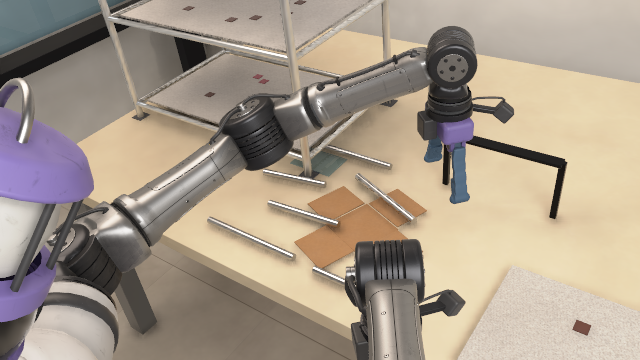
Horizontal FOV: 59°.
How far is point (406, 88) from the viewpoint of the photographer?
32.09 inches

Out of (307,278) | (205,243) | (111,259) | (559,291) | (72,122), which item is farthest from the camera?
(72,122)

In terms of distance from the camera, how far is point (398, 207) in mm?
1322

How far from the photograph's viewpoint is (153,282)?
2276mm

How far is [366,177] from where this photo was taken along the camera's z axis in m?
1.464

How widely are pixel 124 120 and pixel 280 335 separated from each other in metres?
0.906

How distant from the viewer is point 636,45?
192.8 cm

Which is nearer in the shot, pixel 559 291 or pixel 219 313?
pixel 559 291

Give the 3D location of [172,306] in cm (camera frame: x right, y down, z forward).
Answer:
(-56.2, 48.2, 216.5)

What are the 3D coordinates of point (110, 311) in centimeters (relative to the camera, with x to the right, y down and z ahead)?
(-25.2, 15.8, 68.4)

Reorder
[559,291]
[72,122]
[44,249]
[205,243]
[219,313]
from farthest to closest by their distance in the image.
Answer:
[72,122], [219,313], [205,243], [559,291], [44,249]

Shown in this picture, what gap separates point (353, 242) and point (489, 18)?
4.323 ft

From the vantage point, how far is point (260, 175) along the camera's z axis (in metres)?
1.518

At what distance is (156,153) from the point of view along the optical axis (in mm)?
1657

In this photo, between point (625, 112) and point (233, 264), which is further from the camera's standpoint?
point (625, 112)

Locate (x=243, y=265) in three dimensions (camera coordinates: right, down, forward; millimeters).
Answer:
(-169, 189, 1254)

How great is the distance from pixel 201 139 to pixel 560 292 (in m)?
1.070

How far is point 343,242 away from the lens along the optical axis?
127.2cm

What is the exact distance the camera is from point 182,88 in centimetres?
185.3

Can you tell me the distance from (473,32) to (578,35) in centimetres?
39.4

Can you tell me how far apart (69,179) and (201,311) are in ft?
5.916

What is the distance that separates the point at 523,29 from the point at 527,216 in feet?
3.606

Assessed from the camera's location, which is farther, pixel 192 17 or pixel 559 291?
pixel 192 17
